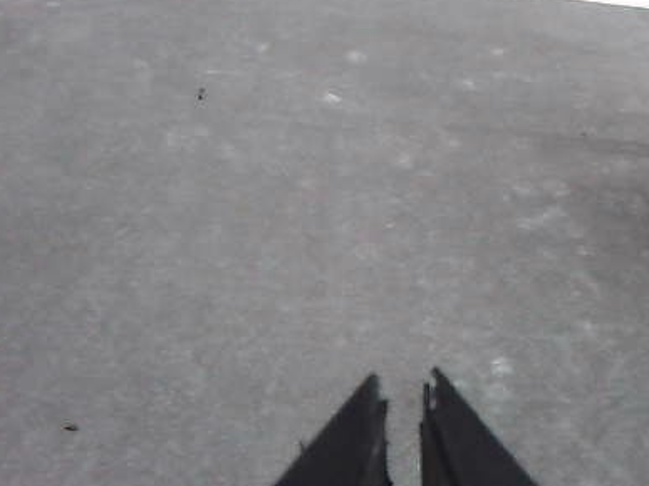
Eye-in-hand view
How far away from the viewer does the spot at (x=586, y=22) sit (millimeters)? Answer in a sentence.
The spot at (x=586, y=22) is at a depth of 651 millimeters.
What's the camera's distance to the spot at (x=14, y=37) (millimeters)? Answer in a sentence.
Seen from the camera, the spot at (x=14, y=37) lies at a depth of 499 millimeters.
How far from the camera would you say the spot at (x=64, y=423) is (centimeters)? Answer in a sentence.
From where the picture was taken, the spot at (x=64, y=423) is about 25.7 centimeters away.
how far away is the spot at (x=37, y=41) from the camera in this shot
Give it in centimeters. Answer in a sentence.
Relative to the camera, the spot at (x=37, y=41) sits at a depth of 50.0 centimeters.
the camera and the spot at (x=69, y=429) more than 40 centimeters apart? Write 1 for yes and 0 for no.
0
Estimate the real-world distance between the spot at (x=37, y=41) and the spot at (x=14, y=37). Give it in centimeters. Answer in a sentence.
Taking depth into account, the spot at (x=37, y=41) and the spot at (x=14, y=37) are 1.4 centimeters apart.
